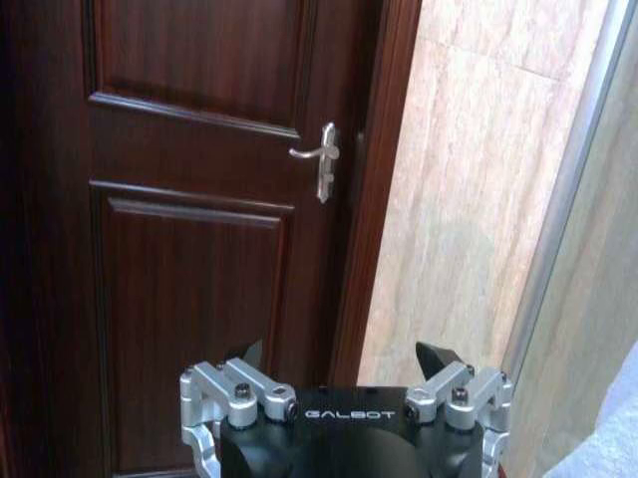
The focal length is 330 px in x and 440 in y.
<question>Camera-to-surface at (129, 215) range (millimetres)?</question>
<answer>757 millimetres.</answer>
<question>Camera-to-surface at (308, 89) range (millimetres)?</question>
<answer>783 millimetres.</answer>
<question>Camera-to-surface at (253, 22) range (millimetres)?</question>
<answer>718 millimetres.</answer>
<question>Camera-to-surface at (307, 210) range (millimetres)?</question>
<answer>858 millimetres.</answer>
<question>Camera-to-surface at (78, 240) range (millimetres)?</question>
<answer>746 millimetres.</answer>
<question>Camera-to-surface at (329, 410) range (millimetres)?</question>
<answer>142 millimetres.</answer>
